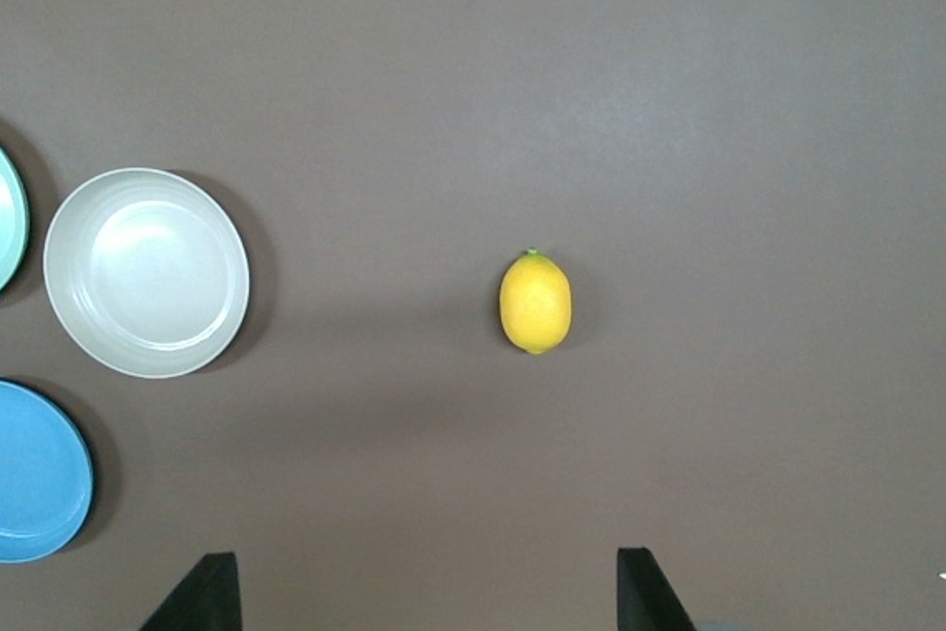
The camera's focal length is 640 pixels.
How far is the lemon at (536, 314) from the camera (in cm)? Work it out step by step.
Real span ~ 9.1 cm
Opposite edges: (536, 249), (536, 352)
Span in the image = 352 - 249 = 103 px
Depth = focal length * real span / span in the image = 640 * 9.1 / 103 = 56.5 cm
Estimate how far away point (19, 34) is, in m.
0.589
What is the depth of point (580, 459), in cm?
63.6
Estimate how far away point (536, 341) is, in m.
0.561
